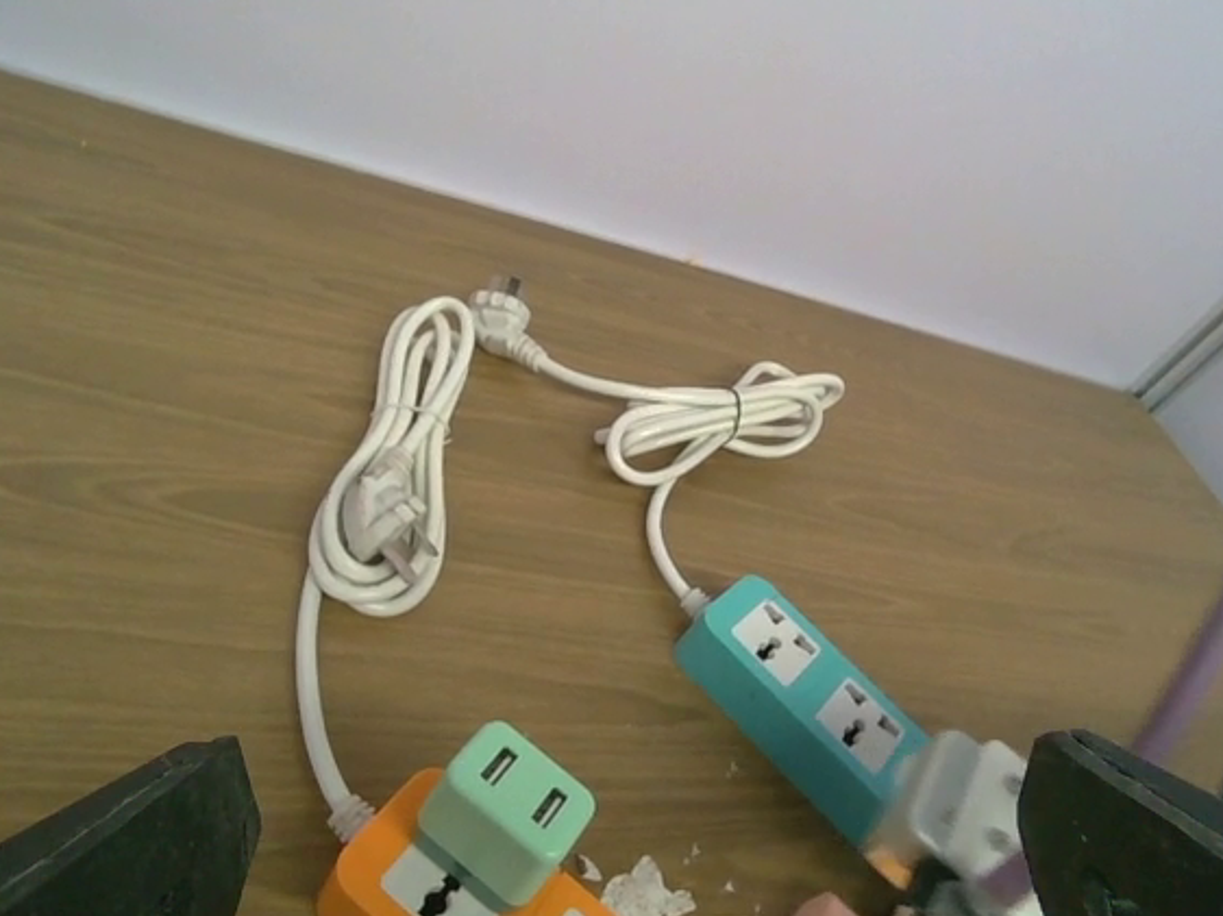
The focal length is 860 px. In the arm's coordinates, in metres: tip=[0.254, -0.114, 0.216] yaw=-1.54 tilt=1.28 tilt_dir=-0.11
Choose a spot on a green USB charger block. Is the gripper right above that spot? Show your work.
Green USB charger block: pixel (505, 812)
Going straight down, the gripper lands: below the image
Offset right in the image ≈ 0.023 m
Offset up in the image ≈ 0.059 m
Image right, in the arm's axes = (cos(yaw), sin(yaw)) = (cos(-1.54), sin(-1.54)) = (0.031, -1.000)
Image up, in the arm's axes = (-sin(yaw), cos(yaw)) = (1.000, 0.031)
Move = offset right · image right + offset up · image up = 0.023 · (0.031, -1.000) + 0.059 · (1.000, 0.031) = (0.060, -0.021) m
New position = tip + move = (0.254, -0.114) + (0.060, -0.021) = (0.314, -0.135) m
Distance to move = √(0.060² + (-0.021)²) = 0.064 m
Lined up (within 0.02 m)? 0.064 ≥ 0.02, so no
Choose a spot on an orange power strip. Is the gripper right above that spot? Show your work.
Orange power strip: pixel (394, 906)
Going straight down, the gripper lands: below the image
Offset right in the image ≈ 0.005 m
Offset up in the image ≈ 0.047 m
Image right, in the arm's axes = (cos(yaw), sin(yaw)) = (cos(-1.54), sin(-1.54)) = (0.031, -1.000)
Image up, in the arm's axes = (-sin(yaw), cos(yaw)) = (1.000, 0.031)
Move = offset right · image right + offset up · image up = 0.005 · (0.031, -1.000) + 0.047 · (1.000, 0.031) = (0.047, -0.004) m
New position = tip + move = (0.254, -0.114) + (0.047, -0.004) = (0.301, -0.118) m
Distance to move = √(0.047² + (-0.004)²) = 0.047 m
Lined up (within 0.02 m)? 0.047 ≥ 0.02, so no
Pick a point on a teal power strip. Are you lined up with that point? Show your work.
Teal power strip: pixel (810, 710)
Going straight down, the gripper lands: below the image
Offset right in the image ≈ 0.161 m
Offset up in the image ≈ 0.146 m
Image right, in the arm's axes = (cos(yaw), sin(yaw)) = (cos(-1.54), sin(-1.54)) = (0.031, -1.000)
Image up, in the arm's axes = (-sin(yaw), cos(yaw)) = (1.000, 0.031)
Move = offset right · image right + offset up · image up = 0.161 · (0.031, -1.000) + 0.146 · (1.000, 0.031) = (0.151, -0.156) m
New position = tip + move = (0.254, -0.114) + (0.151, -0.156) = (0.405, -0.270) m
Distance to move = √(0.151² + (-0.156)²) = 0.217 m
Lined up (within 0.02 m)? 0.217 ≥ 0.02, so no
